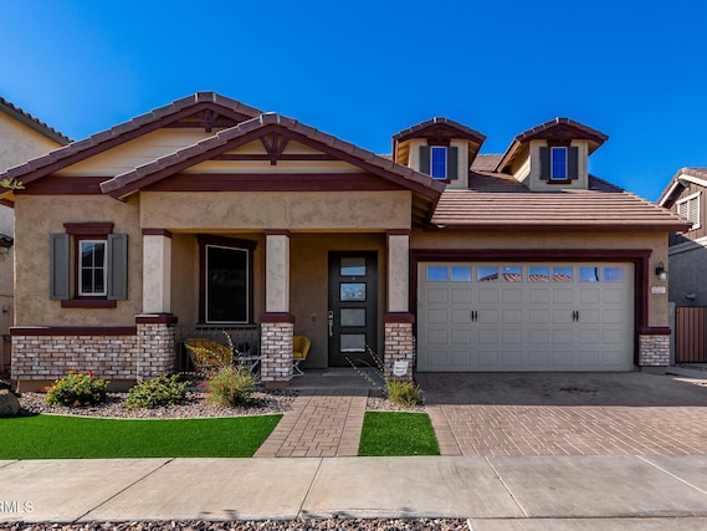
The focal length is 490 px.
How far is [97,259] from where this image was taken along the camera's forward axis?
9.97m

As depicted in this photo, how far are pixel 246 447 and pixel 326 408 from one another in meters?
2.07

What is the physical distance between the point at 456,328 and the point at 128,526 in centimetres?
892

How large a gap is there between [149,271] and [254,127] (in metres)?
3.35

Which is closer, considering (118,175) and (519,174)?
(118,175)

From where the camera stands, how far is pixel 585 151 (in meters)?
14.0

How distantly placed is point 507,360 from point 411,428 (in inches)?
226

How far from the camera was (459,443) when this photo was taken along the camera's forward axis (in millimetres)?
6210

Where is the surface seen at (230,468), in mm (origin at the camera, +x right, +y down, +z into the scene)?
(-1334, 2196, 5328)

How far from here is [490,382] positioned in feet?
34.2

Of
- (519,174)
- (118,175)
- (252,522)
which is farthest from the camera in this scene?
(519,174)

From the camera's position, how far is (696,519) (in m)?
4.19

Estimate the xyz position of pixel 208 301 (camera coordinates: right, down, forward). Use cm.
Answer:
(-331, 82, 1117)

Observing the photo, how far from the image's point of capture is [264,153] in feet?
30.6

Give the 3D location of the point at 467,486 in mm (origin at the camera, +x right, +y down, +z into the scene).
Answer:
(1106, 2141, 4806)

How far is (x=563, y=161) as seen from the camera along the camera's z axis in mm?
13981

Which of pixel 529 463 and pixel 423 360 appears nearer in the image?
pixel 529 463

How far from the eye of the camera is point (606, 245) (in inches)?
464

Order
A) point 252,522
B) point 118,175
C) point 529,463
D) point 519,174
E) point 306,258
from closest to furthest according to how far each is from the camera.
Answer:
point 252,522, point 529,463, point 118,175, point 306,258, point 519,174

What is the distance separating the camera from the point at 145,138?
10.6 metres

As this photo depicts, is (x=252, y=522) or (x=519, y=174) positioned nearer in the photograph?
(x=252, y=522)

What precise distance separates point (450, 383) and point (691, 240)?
11803mm

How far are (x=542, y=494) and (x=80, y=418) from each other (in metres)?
6.61
